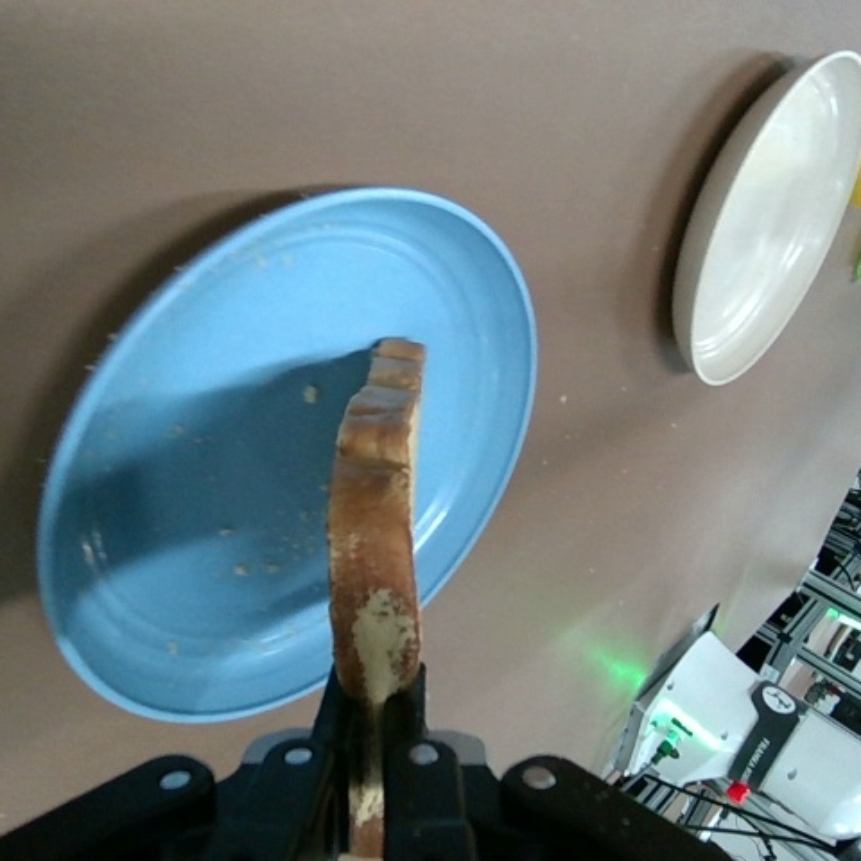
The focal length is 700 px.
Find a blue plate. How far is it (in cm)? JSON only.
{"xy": [185, 506], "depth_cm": 23.1}
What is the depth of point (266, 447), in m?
0.245
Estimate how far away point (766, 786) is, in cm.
79.7
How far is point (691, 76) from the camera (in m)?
0.338
